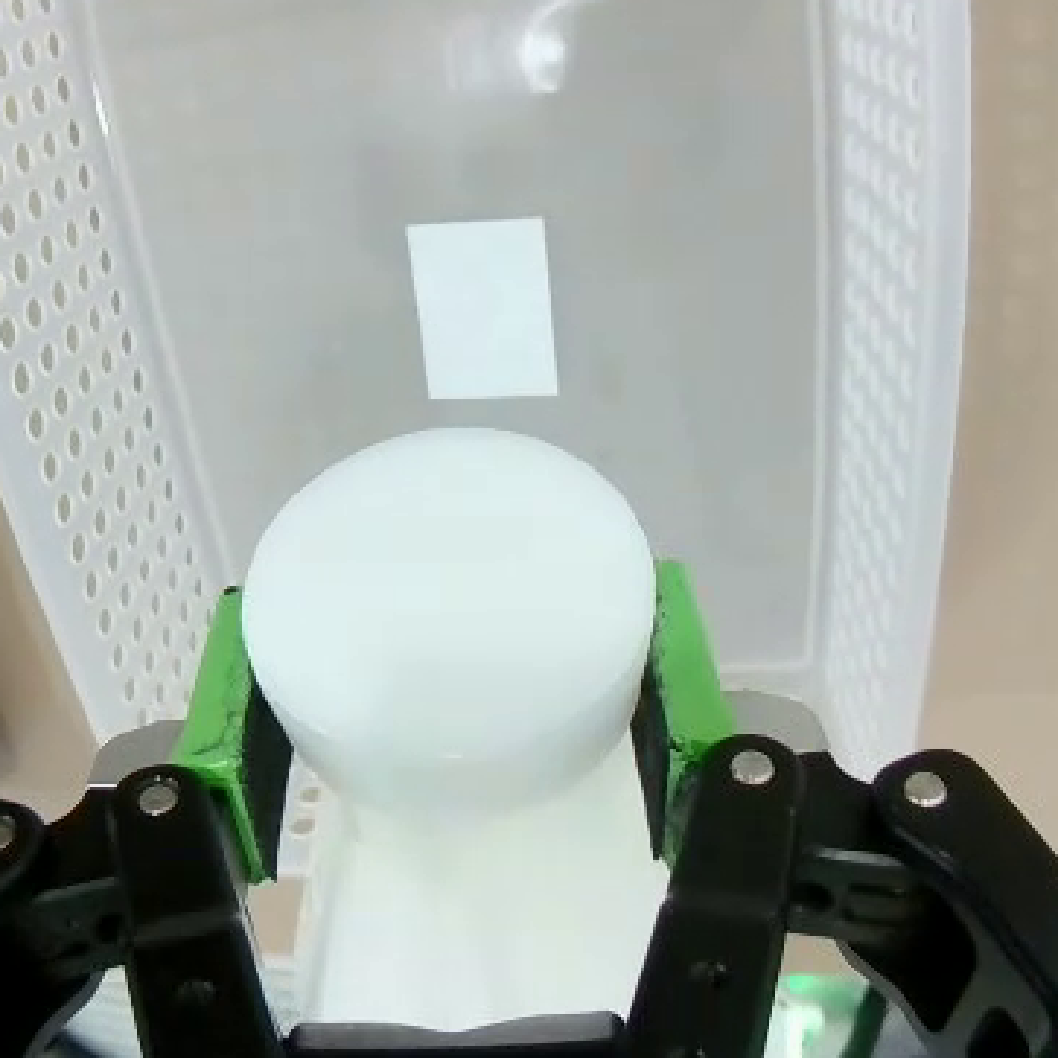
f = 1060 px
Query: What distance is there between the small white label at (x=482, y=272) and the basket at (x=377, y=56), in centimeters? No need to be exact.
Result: 6 cm
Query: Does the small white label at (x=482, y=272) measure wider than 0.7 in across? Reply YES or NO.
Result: YES
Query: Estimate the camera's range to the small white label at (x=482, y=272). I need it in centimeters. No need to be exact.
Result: I'd say 28 cm.
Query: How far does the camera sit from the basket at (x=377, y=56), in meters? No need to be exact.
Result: Roughly 0.25 m from the viewpoint.
